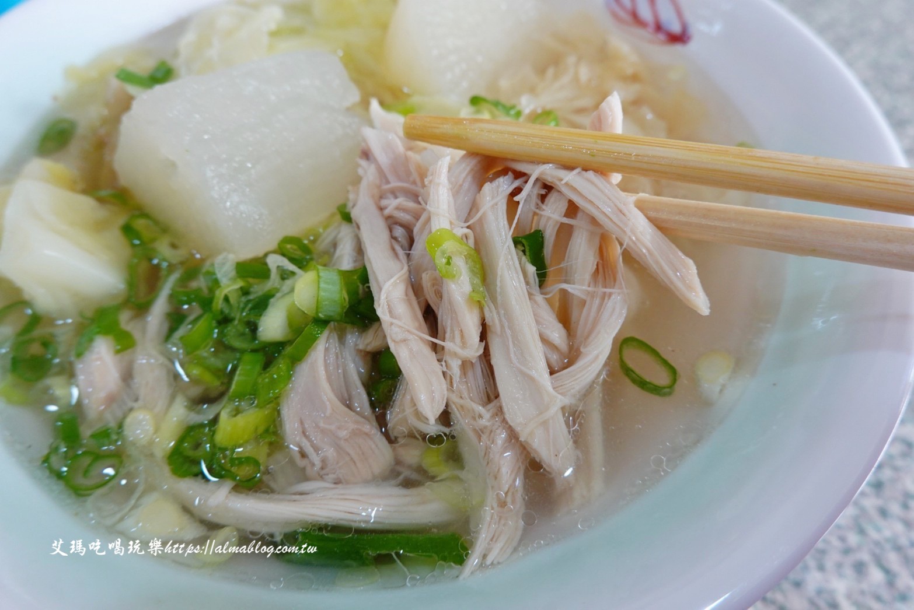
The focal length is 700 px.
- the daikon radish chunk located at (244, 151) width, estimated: 5 centimeters.
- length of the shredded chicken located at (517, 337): 4 centimeters.
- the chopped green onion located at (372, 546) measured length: 3 centimeters.
